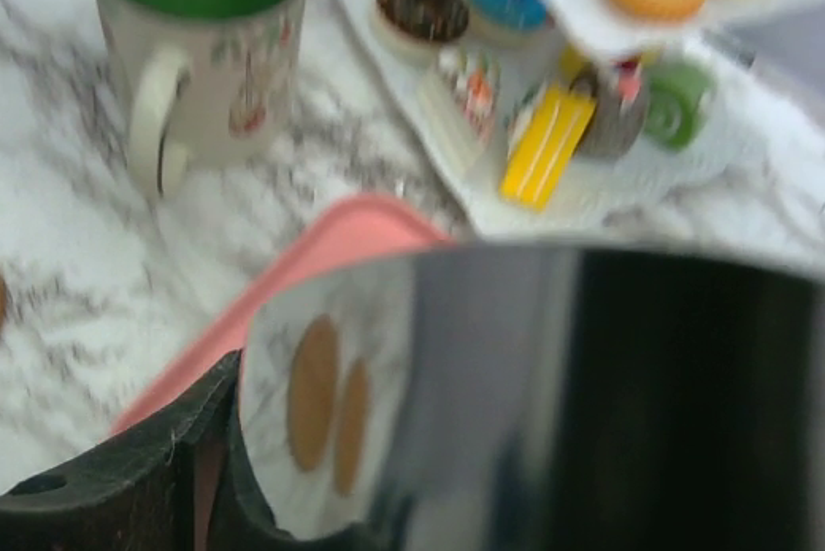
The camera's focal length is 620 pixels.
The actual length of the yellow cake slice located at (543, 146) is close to 7.2 centimetres.
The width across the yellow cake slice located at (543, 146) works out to 3.5 centimetres.
